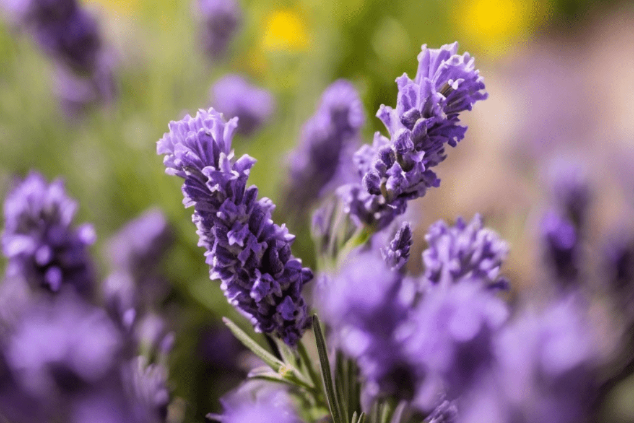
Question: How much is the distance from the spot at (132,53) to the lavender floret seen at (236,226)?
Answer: About 0.231 m.

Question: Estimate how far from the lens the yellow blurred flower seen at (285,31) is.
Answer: About 0.354 m.

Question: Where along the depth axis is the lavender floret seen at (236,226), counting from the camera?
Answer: About 0.115 m.

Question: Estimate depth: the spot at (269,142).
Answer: About 0.295 m.

